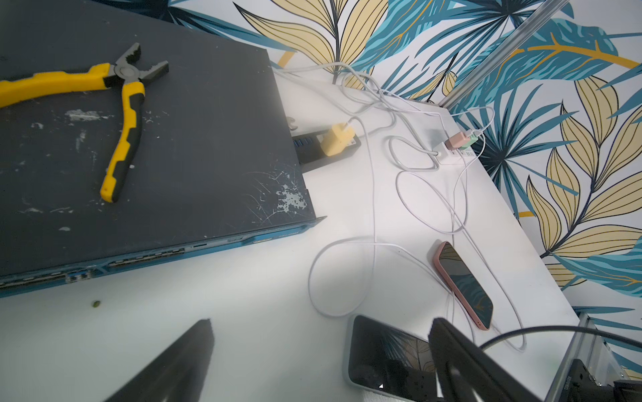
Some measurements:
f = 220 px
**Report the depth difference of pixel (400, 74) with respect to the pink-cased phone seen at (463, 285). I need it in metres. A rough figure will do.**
Pixel (400, 74) sits 0.22 m further back.

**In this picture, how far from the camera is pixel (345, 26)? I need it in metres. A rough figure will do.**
Pixel (345, 26) sits about 0.47 m away.

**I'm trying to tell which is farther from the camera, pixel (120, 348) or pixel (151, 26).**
I'd go with pixel (151, 26).

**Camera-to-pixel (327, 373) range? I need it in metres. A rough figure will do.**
It's about 0.26 m away.

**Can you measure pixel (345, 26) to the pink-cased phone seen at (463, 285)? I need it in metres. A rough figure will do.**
~0.54 m

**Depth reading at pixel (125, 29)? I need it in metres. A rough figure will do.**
0.27 m.

